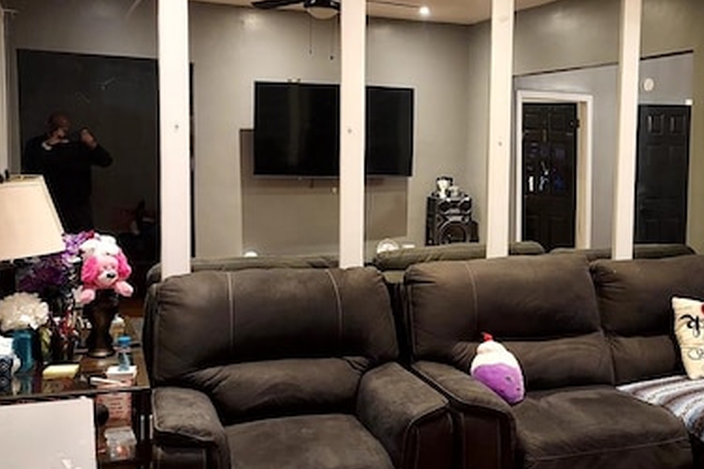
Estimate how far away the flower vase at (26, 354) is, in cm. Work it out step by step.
Edges: (25, 329), (29, 372)
True span ≈ 16.3 cm
Span in the image = √((29 − 25)² + (372 − 329)²) = 43 px
Focal length ≈ 780 px
Depth = focal length × true span / span in the image = 780 × 16.3 / 43 = 295.7 cm
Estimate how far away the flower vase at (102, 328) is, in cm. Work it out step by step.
Edges: (104, 290), (97, 359)
True span ≈ 27.4 cm
Span in the image = √((104 − 97)² + (359 − 290)²) = 69 px
Depth = focal length × true span / span in the image = 780 × 27.4 / 69 = 309.7 cm
